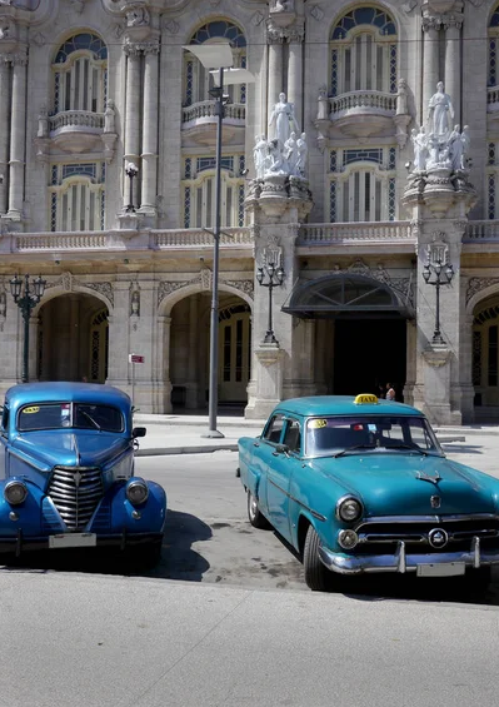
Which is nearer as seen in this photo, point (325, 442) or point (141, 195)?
point (325, 442)

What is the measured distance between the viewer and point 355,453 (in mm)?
7480

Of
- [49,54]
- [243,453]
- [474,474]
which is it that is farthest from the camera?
[49,54]

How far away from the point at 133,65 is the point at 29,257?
29.8 feet

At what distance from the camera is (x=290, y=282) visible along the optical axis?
28070mm

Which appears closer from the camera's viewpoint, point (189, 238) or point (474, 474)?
point (474, 474)

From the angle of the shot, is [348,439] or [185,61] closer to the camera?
[348,439]

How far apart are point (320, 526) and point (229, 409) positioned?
26.2 metres

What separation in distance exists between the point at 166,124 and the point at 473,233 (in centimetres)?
1324

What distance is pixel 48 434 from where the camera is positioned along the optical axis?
8.42m

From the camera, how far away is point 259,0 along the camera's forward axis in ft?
101

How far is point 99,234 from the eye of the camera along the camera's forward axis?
101 feet

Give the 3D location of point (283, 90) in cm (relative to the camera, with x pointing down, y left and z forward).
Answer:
(-1059, -136, 3055)

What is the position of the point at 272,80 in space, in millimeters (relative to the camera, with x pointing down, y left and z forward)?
(-10943, -903, 30403)

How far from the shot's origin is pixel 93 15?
107ft

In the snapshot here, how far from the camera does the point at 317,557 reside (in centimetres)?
666

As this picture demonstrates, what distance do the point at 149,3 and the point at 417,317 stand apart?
17.0 m

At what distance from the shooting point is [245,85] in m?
31.0

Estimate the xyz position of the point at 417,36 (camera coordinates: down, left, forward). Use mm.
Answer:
(-12419, -6578, 29763)

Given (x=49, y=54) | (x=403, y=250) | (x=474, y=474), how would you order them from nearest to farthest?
(x=474, y=474) < (x=403, y=250) < (x=49, y=54)

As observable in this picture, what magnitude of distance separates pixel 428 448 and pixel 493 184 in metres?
24.1

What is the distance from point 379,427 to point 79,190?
27315mm

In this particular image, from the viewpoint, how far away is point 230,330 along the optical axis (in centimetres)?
3471
